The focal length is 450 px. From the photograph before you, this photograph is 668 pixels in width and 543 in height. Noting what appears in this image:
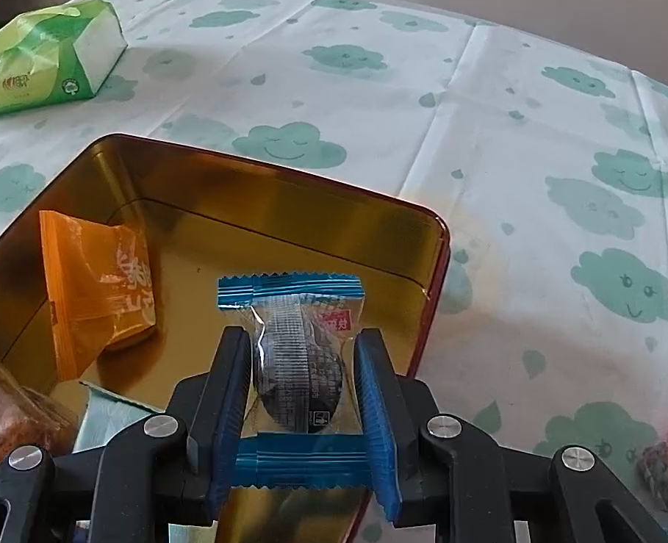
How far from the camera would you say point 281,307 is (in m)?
0.119

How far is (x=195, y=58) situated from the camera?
0.340 metres

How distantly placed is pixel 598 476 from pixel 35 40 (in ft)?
1.378

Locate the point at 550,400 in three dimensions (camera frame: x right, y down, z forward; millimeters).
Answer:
(92, 56, 171)

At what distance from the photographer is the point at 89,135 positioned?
0.915 ft

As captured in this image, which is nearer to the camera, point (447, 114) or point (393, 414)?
point (393, 414)

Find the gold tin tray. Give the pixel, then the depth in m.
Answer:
(267, 181), 0.186 m

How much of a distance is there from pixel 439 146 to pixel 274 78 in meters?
0.137

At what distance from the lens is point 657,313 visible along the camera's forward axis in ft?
0.629

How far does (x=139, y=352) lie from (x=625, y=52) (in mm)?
1112

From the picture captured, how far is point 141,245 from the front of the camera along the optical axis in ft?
0.631

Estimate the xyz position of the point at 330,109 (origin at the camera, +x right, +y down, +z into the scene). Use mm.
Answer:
(-2, -108, 289)

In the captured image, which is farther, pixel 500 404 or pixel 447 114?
pixel 447 114

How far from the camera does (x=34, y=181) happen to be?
252mm

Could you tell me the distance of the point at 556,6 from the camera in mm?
808

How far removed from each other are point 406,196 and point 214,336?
0.124 m

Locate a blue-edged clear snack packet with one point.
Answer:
(293, 350)

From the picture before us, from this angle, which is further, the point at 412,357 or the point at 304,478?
the point at 412,357

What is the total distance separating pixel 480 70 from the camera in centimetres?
32.1
